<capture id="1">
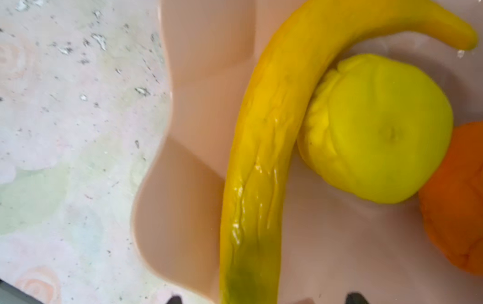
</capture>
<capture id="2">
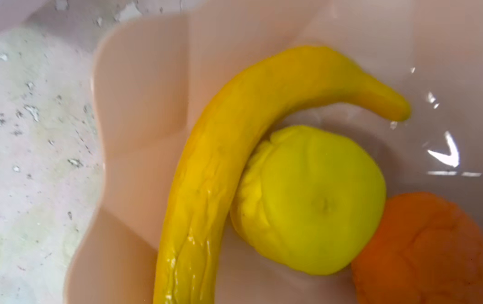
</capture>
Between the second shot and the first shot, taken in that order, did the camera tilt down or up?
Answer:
down
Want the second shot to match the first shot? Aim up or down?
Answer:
down
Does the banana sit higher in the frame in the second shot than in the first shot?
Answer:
no
